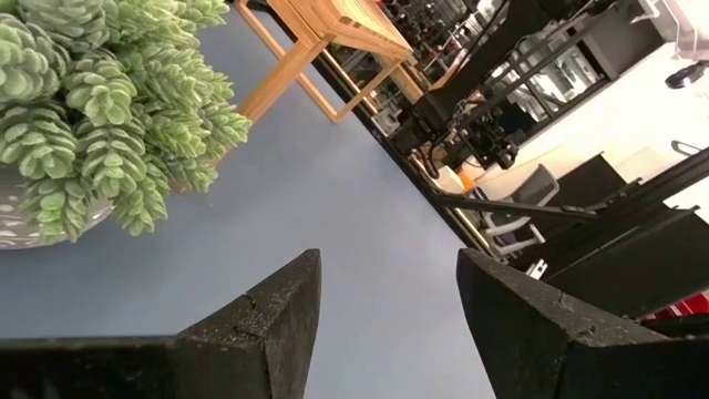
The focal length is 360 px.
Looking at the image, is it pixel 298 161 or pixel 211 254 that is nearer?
pixel 211 254

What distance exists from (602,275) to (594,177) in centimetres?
132.1

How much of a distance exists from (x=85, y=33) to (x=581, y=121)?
4.153m

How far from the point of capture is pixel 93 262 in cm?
18.0

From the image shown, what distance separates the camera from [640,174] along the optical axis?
336.1 cm

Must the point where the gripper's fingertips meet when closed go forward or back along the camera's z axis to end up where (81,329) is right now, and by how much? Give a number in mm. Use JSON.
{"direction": "forward", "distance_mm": 50}

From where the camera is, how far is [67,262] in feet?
0.560

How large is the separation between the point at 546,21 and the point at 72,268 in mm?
618

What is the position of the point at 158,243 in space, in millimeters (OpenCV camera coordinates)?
(-119, 24, 213)

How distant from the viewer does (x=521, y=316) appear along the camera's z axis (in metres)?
0.072

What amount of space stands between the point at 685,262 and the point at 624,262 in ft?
0.928

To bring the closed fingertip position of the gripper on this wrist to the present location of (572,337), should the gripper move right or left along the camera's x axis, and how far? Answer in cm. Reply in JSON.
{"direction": "right", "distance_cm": 2.5}

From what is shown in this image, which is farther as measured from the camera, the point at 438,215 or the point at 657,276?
the point at 657,276

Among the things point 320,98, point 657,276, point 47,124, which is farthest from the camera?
point 657,276

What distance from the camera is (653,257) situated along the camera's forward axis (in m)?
2.143

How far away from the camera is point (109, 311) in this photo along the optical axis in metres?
0.172

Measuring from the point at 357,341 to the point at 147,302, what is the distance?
17.0 cm

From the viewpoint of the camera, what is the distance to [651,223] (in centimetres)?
230.2

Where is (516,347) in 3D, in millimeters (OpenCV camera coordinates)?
(33, 30, 74)

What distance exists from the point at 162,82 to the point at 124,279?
0.378 ft

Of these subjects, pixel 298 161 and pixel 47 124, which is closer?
pixel 47 124

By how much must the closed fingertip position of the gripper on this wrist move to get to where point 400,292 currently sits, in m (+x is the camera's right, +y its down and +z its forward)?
(0.039, 0.083, 0.303)

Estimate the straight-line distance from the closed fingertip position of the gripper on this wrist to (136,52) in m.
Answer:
0.112

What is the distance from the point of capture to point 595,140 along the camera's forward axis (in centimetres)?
346.8

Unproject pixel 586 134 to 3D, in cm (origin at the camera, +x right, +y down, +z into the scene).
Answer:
(224.7, -67.2, 349.2)

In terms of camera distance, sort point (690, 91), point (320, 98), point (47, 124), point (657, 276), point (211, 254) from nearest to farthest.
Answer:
point (47, 124)
point (211, 254)
point (320, 98)
point (657, 276)
point (690, 91)

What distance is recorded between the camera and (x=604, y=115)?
11.229 feet
